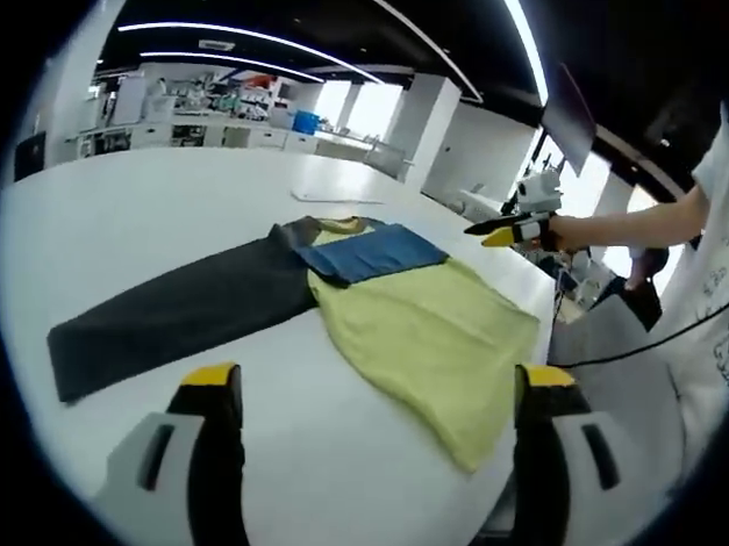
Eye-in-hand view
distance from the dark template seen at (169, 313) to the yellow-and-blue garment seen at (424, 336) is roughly 28.1 centimeters
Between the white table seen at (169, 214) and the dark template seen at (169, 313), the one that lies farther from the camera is the white table.
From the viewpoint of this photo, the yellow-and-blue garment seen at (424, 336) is 27.8 centimeters away.
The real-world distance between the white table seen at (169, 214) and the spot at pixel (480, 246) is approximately 79.6 centimeters.
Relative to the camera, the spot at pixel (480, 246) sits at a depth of 70.0 centimeters.
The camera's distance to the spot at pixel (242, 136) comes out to 201.4 centimeters.
